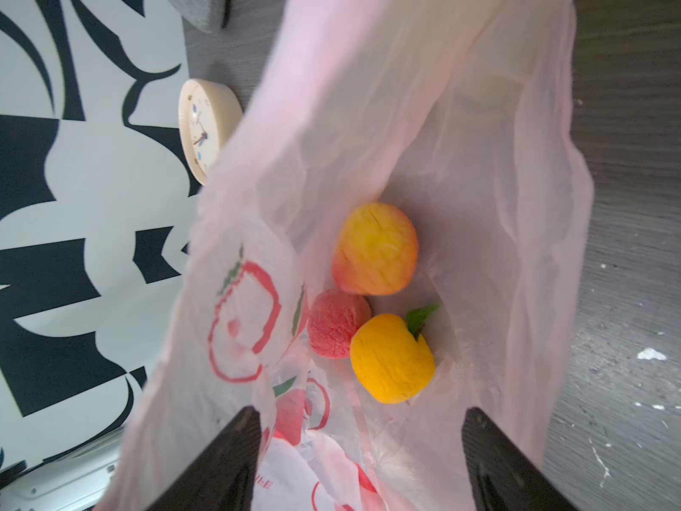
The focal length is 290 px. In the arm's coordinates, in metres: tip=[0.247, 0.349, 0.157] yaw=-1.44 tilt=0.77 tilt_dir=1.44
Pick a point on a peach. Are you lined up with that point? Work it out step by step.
Peach: at (376, 247)
Going straight down, the gripper lands at: (512, 293)
Error right in the image ≈ -0.074 m
Error up in the image ≈ 0.027 m
Image right, in the arm's axes = (cos(yaw), sin(yaw)) = (cos(-1.44), sin(-1.44)) = (0.130, -0.991)
Image up, in the arm's axes = (-sin(yaw), cos(yaw)) = (0.991, 0.130)
Move = error right × image right + error up × image up = -0.074 × (0.130, -0.991) + 0.027 × (0.991, 0.130) = (0.017, 0.077) m
New position = tip + move = (0.247, 0.349) + (0.017, 0.077) = (0.264, 0.426) m
Distance to move = √(0.017² + 0.077²) = 0.079 m
Lined up (within 0.02 m)? 0.079 ≥ 0.02, so no
